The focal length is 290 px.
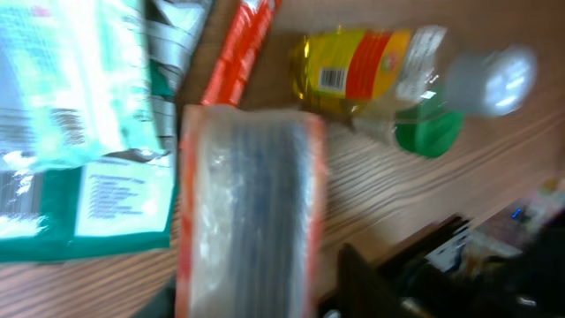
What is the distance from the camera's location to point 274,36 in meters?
0.240

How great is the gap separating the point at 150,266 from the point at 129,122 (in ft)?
0.463

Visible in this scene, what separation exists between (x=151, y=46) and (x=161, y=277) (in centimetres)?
19.6

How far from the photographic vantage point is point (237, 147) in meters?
0.073

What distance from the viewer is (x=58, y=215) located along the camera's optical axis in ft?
0.545

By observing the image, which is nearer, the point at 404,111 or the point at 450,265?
the point at 404,111

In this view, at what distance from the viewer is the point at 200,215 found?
0.070m

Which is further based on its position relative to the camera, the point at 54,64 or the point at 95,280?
the point at 95,280

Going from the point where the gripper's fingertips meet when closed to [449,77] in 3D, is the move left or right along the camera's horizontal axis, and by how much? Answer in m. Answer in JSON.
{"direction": "right", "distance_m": 0.083}

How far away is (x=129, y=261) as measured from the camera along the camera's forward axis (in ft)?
0.781

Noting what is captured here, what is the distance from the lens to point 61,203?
0.543ft

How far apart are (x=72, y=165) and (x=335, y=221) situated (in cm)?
26.6

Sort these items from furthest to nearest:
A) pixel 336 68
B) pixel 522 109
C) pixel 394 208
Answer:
pixel 522 109
pixel 394 208
pixel 336 68

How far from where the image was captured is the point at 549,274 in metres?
0.184

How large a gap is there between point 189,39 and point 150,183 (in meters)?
0.101

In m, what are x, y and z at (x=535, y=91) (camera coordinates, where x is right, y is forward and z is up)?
(0.427, 0.482, 0.116)

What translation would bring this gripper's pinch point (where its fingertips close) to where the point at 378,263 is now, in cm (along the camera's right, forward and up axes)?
(13.8, 32.1, -11.8)

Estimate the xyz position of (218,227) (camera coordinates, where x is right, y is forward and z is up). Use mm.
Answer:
(-16, 70, -17)

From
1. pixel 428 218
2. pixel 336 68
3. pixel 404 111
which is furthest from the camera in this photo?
pixel 428 218

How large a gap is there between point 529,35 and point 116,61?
21.30 inches

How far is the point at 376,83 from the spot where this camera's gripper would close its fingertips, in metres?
0.126

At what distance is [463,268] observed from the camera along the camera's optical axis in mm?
495

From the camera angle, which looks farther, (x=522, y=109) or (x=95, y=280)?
(x=522, y=109)

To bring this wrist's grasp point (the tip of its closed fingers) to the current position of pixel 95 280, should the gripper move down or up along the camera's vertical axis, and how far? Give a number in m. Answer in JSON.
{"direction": "down", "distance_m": 0.064}

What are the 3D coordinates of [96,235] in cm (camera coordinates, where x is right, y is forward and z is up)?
(-11.8, 17.9, -4.8)

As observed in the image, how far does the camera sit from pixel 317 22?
25.5cm

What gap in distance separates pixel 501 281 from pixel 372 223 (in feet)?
0.581
